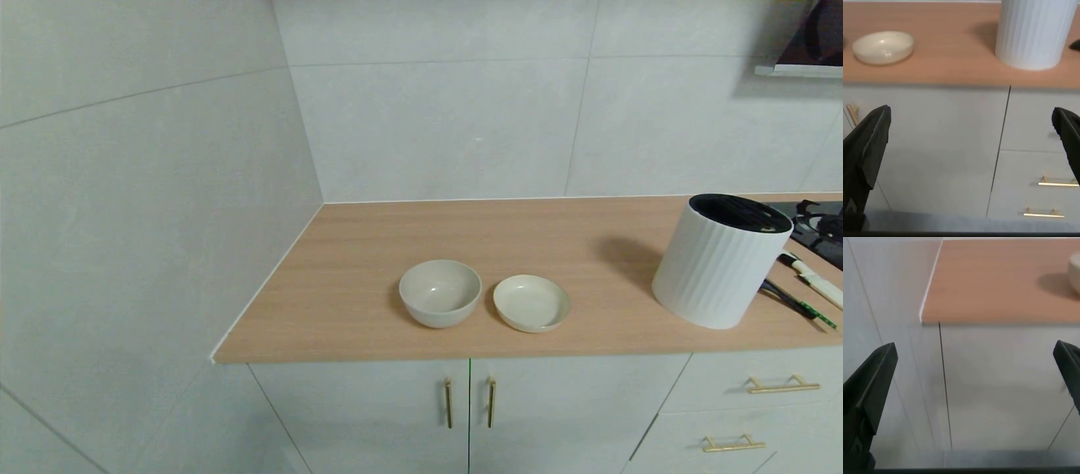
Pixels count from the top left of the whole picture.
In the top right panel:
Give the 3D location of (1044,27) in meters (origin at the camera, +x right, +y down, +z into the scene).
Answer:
(0.143, -0.156, 0.374)

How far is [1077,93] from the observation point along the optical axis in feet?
1.449

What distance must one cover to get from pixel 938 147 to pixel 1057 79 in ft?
1.140

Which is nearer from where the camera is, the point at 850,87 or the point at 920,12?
the point at 850,87

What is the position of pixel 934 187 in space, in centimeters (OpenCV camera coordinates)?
(-10.0, 25.2, 78.8)

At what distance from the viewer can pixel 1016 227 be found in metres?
0.939

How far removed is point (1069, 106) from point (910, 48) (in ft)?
1.177

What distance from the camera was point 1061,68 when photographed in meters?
0.436

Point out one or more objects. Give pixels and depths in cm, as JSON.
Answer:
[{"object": "dish", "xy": [885, 47], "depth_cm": 49.7}]

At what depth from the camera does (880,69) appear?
42.3 cm

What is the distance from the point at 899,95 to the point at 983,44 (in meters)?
0.228

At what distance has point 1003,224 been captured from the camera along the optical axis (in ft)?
3.099

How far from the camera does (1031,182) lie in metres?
0.709

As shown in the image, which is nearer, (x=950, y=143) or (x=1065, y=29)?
(x=1065, y=29)

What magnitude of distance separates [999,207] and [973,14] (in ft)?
2.377

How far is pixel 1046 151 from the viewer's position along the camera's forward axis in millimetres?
586

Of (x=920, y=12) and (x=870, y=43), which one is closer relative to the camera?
(x=870, y=43)

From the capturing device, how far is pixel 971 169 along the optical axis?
0.672 meters
